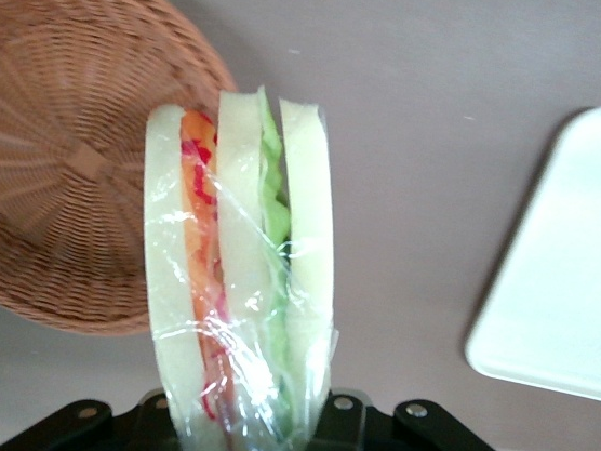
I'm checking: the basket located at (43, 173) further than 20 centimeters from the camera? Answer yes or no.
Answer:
yes
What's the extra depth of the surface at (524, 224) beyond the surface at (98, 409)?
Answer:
roughly 26 centimeters
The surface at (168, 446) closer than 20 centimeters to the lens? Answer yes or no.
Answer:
yes
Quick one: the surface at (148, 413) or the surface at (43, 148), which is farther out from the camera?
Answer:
the surface at (43, 148)
